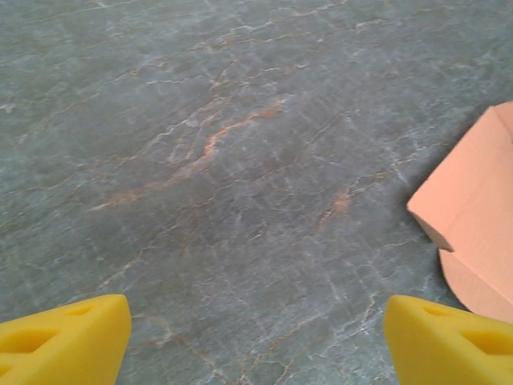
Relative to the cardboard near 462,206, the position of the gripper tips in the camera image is lower.
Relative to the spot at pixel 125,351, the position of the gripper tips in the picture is higher.
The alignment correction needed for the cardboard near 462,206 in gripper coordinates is 17 cm right and 5 cm down.
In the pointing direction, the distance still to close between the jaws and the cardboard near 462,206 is 16 cm.
